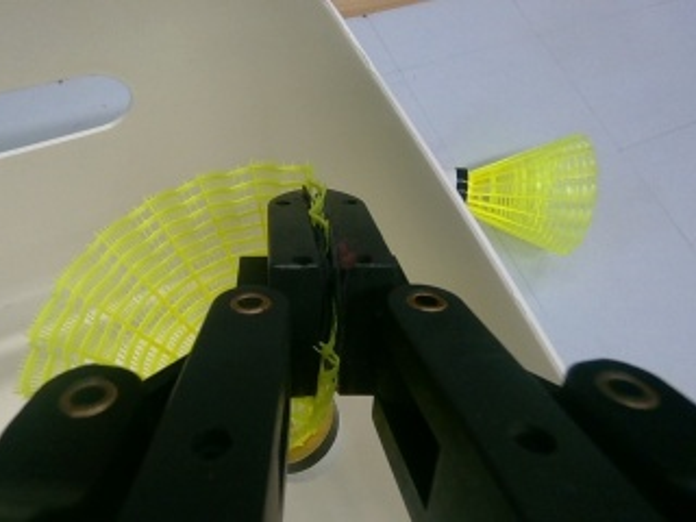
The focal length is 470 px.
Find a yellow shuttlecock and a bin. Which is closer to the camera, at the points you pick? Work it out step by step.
Yellow shuttlecock: pixel (529, 192), depth ~ 23.8 cm
Bin: pixel (246, 72), depth ~ 14.5 cm
Compare the depths: 14.5 < 23.8
Closer: bin
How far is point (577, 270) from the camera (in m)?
0.276
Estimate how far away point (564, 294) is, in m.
0.268
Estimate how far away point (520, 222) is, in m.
0.249
